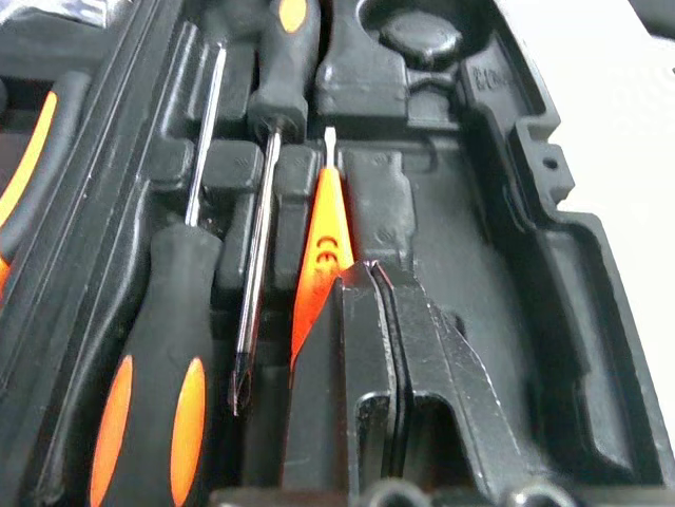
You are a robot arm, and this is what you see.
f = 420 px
### The thin orange screwdriver seen at 320,248 — depth? Measure in inches. A rough figure will do.
4

### point 355,155 or point 611,429 nearer to camera
point 611,429

### Which sits further from the lens, point 94,23 or point 580,315?
point 94,23

